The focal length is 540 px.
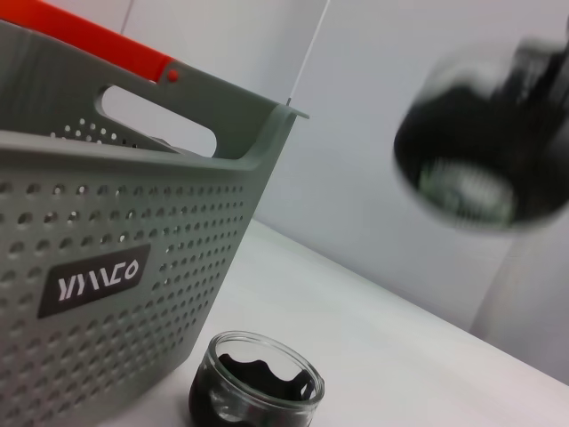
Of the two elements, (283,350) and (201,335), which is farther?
(201,335)

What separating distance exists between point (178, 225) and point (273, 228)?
24.88 inches

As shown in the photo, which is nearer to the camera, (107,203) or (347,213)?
(107,203)

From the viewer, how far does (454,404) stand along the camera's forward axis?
19.90 inches

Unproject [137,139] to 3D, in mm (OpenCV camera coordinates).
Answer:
(-110, -61, 422)

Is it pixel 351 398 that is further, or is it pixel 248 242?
pixel 248 242

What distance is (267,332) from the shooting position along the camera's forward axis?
49.3 centimetres

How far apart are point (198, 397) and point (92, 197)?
16.4cm

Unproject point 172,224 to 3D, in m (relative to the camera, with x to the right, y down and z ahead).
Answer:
(-0.049, 0.003, 0.250)

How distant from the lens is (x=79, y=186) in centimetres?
18.4

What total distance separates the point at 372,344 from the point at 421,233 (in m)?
0.29

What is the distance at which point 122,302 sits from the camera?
0.24m

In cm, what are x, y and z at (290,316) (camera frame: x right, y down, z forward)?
(1.1, 10.0, 55.1)

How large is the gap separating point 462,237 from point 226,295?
1.365 feet

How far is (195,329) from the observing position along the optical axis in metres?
0.35

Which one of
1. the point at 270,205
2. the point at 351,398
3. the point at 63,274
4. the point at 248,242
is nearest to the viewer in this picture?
the point at 63,274

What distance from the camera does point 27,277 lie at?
0.18 meters

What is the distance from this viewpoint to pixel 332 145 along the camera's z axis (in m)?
0.85

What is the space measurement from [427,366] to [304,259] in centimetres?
26.2

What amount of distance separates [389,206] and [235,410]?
57.6 centimetres

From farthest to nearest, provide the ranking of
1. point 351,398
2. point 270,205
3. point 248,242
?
point 270,205 > point 248,242 > point 351,398

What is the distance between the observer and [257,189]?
1.107ft

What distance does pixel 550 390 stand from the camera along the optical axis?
657 mm
